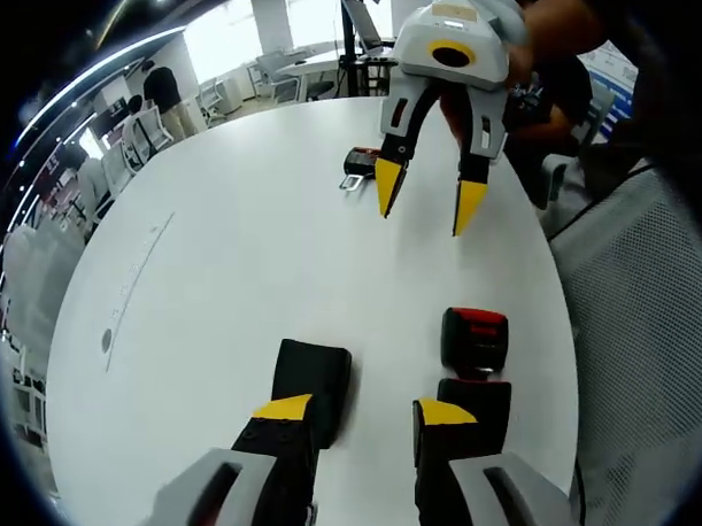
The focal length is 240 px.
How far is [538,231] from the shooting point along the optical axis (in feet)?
0.734

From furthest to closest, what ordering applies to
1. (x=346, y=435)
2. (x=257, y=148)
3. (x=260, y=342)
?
(x=257, y=148) → (x=260, y=342) → (x=346, y=435)

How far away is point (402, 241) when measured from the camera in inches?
9.29

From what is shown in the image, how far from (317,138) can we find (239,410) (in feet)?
1.365

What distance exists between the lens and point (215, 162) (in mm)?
419

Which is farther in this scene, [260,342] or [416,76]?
[260,342]

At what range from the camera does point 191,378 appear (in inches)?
7.14

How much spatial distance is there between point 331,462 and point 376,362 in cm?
8.8

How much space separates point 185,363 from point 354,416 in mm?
178

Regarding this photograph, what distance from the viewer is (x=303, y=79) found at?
1484 mm

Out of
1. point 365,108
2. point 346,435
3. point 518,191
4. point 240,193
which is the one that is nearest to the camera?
point 346,435

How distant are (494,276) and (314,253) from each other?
179mm

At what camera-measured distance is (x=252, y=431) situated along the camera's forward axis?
0.067 meters

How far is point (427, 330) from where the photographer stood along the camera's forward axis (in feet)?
0.602

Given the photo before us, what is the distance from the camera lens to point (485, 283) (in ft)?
0.652

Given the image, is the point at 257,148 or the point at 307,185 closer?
the point at 307,185

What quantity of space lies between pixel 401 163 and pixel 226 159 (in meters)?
0.401

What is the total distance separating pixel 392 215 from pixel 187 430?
31.0 centimetres

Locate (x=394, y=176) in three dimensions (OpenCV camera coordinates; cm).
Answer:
(3.3, -6.8, 17.9)

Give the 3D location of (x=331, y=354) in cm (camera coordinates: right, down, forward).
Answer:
(-1.3, 6.1, 15.4)

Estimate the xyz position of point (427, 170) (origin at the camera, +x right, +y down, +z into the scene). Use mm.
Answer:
(102, -126, 298)

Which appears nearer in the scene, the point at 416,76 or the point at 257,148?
the point at 416,76

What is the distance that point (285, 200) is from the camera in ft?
0.977
